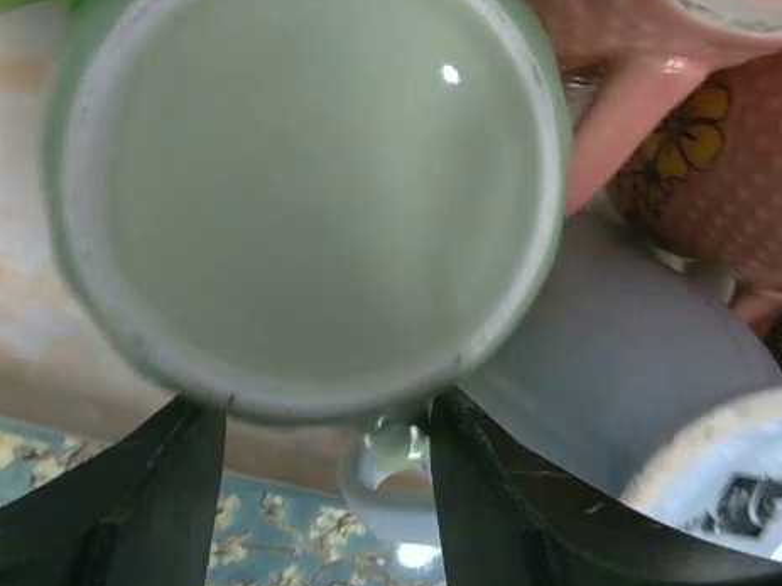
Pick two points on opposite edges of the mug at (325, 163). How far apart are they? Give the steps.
True size ≈ 7.5 cm
Edges: (44, 163), (564, 163)
Size in pixels = 564 - 44 = 520 px
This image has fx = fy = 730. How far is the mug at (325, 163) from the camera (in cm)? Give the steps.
Depth = focal length · true size / size in pixels = 730 · 7.5 / 520 = 10.5 cm
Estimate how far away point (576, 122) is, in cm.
13.2
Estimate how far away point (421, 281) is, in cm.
11.1
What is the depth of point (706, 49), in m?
0.11
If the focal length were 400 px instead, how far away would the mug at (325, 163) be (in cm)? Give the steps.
Depth = focal length · true size / size in pixels = 400 · 7.5 / 520 = 5.8 cm
